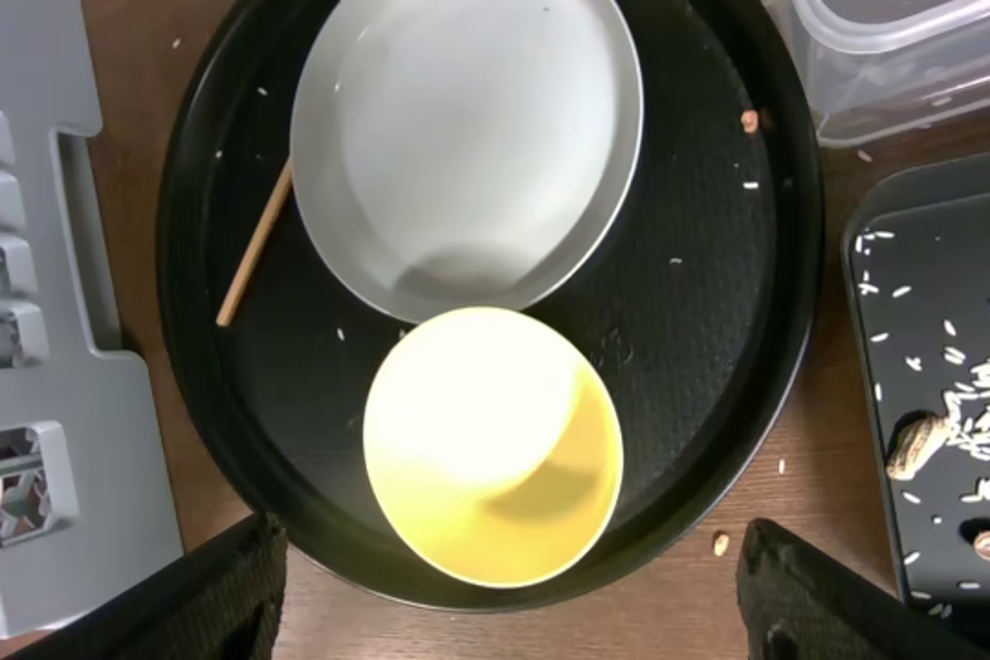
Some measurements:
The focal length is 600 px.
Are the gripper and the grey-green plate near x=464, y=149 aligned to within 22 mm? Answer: No.
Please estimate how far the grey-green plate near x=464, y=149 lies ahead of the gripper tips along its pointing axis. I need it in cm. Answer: 24.0 cm.
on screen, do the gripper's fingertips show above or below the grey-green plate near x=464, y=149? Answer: Below.
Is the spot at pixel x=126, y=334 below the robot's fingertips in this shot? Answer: No.
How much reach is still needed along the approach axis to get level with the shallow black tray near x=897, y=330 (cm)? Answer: 14.3 cm.
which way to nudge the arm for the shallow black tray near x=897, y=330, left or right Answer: Right.
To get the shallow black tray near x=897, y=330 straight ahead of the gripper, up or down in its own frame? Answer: Down.
